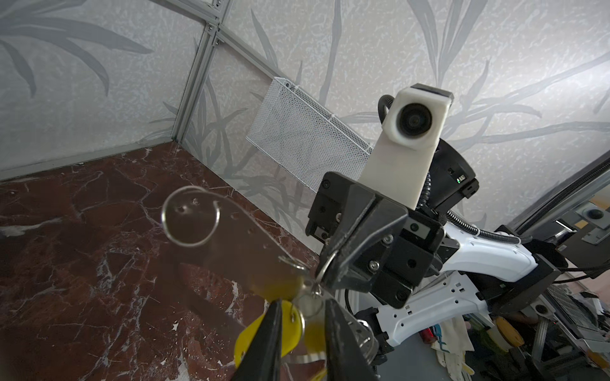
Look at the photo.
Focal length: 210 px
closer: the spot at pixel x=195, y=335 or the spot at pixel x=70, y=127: spot at pixel x=195, y=335
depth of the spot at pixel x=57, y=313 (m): 0.311
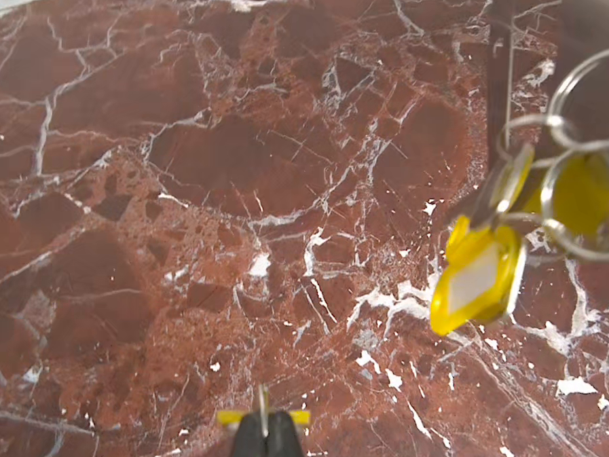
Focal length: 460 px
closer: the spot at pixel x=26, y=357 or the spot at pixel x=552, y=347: spot at pixel x=26, y=357
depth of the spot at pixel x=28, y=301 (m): 0.327
